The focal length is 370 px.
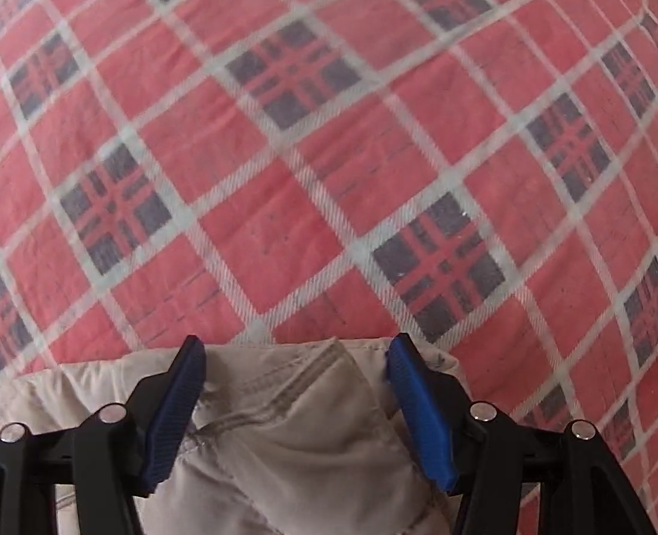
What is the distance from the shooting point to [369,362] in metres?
0.121

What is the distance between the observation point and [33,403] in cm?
11.1

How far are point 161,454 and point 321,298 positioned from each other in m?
0.080

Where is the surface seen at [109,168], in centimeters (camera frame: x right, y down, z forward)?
(-9.1, -4.1, 12.8)

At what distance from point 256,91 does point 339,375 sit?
0.111m

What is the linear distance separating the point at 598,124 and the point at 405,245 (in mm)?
129

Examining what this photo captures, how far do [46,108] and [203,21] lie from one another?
90 millimetres

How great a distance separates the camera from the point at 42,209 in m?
0.125

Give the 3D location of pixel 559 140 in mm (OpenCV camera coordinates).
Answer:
(110, -57, 139)

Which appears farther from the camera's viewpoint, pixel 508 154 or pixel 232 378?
pixel 508 154

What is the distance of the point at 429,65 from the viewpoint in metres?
0.136

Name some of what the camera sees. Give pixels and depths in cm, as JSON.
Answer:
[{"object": "red plaid bedspread", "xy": [296, 108], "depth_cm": 13.3}, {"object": "bed", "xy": [296, 150], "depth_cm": 13.3}]

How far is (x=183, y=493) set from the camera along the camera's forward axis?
0.107m

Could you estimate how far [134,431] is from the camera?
6.7 cm

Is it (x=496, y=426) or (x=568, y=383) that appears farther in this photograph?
(x=568, y=383)

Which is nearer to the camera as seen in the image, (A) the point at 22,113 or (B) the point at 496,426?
(B) the point at 496,426

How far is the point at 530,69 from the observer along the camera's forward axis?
0.454ft

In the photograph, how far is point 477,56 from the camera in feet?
0.451
